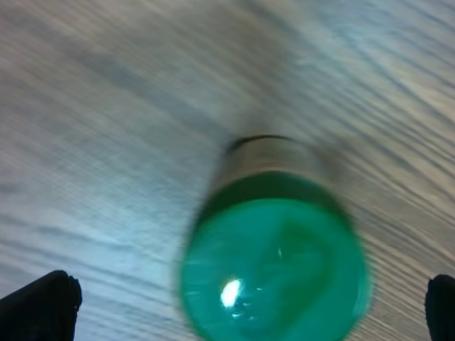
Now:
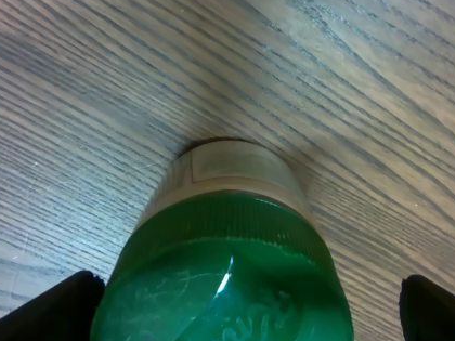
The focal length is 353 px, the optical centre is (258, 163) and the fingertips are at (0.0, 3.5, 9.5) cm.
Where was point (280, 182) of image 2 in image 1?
[314, 170]
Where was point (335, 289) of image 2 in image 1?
[354, 242]
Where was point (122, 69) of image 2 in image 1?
[186, 81]
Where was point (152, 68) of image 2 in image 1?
[209, 80]
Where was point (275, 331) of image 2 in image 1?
[313, 277]
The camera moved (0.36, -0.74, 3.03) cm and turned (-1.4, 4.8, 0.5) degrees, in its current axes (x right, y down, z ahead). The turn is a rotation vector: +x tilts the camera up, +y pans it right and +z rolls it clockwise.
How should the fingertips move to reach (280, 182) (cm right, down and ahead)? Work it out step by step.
Match in image 1: (314, 170)
Lens distortion: small
With the camera's turn undone = (314, 170) rotated by (1.4, -4.8, -0.5) degrees = (284, 161)
Shift in y = 161 - 182 = -21 px
Pixels from centre = 161 - 163 = -2 px
Depth = (focal length * move down - pixels from centre * move ahead) / shift = (353 * (-0.74) - (-2) * 3.03) / (-21) = (-261.22 - (-6.06)) / (-21) = -255.16 / (-21) = 12.2 cm
Right of the camera = (x - centre x) * depth / focal length = (280 - 258) * 12.2 / 353 = 0.8 cm
Down from the camera = (y - centre y) * depth / focal length = (182 - 163) * 12.2 / 353 = 0.7 cm
From the fingertips = (right, down, depth) - fingertips = (0.8, 0.7, 12.2) - (0.0, 3.5, 9.5) = (0.8, -2.8, 2.7) cm
Would closing now pinch that exact spot? no
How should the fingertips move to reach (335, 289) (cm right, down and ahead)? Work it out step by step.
Match in image 1: (354, 242)
Lens distortion: small
With the camera's turn undone = (354, 242) rotated by (1.4, -4.8, -0.5) degrees = (323, 231)
Shift in y = 231 - 289 = -58 px
Pixels from centre = 231 - 163 = 68 px
Depth = (focal length * move down - pixels from centre * move ahead) / shift = (353 * (-0.74) - 68 * 3.03) / (-58) = (-261.22 - 206.04) / (-58) = -467.26 / (-58) = 8.1 cm
Right of the camera = (x - centre x) * depth / focal length = (335 - 258) * 8.1 / 353 = 1.8 cm
Down from the camera = (y - centre y) * depth / focal length = (289 - 163) * 8.1 / 353 = 2.9 cm
From the fingertips = (right, down, depth) - fingertips = (1.8, 2.9, 8.1) - (0.0, 3.5, 9.5) = (1.8, -0.6, -1.4) cm
Would closing now pinch that exact spot? maybe
